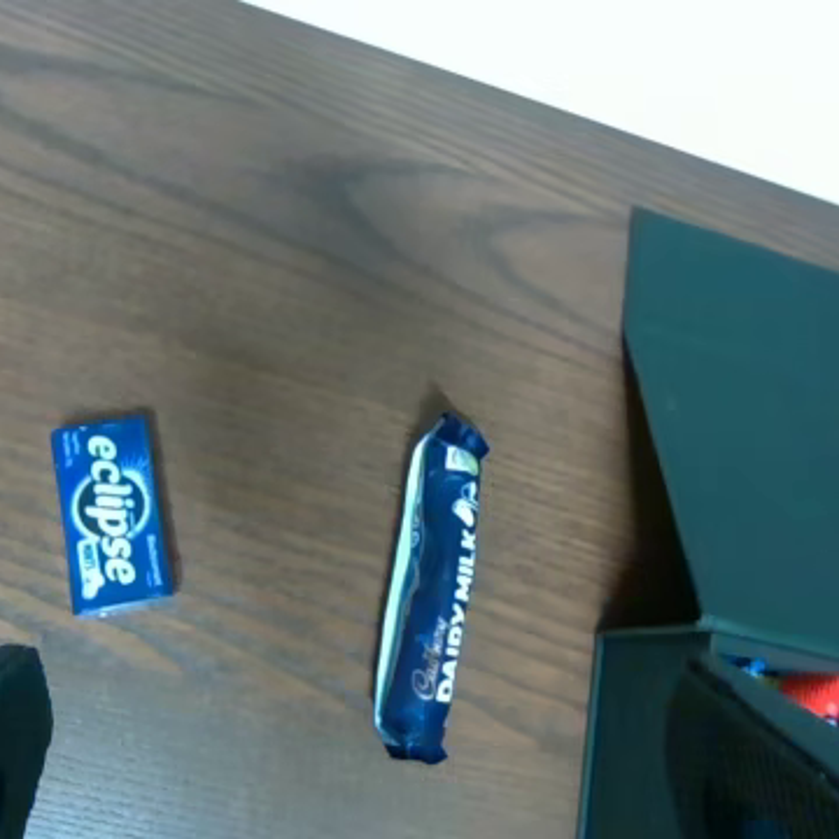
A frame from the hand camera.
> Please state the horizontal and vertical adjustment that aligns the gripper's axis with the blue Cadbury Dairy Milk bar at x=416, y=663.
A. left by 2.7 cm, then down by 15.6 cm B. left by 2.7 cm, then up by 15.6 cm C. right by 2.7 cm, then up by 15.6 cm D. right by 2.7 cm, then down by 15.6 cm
D.
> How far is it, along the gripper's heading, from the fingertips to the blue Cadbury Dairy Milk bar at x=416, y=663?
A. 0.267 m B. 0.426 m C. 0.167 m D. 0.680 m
C.
